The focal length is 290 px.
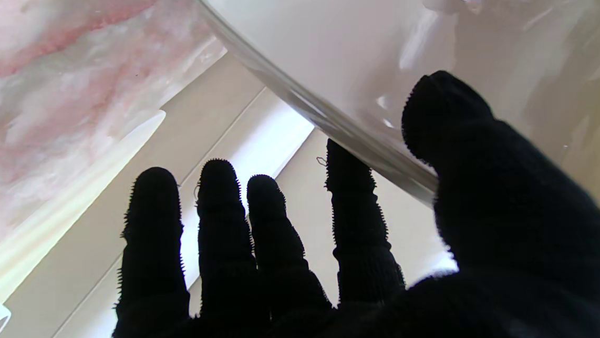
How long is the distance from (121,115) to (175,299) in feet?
0.895

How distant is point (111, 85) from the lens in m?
0.253

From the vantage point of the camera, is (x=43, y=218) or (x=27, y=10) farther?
(x=43, y=218)

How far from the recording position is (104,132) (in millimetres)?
295

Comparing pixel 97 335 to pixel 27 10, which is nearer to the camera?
pixel 27 10

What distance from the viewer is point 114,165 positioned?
0.328 meters

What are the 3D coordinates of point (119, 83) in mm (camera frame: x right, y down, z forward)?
(-167, -79, 258)

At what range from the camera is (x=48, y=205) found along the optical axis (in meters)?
0.305

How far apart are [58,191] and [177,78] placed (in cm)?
18.0

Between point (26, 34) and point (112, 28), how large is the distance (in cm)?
5.6

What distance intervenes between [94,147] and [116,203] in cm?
6.6

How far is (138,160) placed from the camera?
33.5cm

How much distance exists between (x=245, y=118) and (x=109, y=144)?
15.7 cm

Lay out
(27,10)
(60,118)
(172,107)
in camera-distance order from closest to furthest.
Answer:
(27,10) < (60,118) < (172,107)

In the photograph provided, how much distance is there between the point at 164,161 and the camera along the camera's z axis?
0.338 m

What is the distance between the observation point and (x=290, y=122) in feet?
1.235

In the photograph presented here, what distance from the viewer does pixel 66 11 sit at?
0.174 m

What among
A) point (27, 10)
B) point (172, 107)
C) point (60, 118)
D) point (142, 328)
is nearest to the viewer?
point (142, 328)

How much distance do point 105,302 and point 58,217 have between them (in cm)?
10.9

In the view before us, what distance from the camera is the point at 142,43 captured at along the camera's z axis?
24.3 centimetres

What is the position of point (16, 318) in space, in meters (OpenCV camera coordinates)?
(-0.288, 0.151, 0.281)

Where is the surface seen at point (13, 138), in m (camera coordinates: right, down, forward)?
(-0.220, -0.023, 0.212)
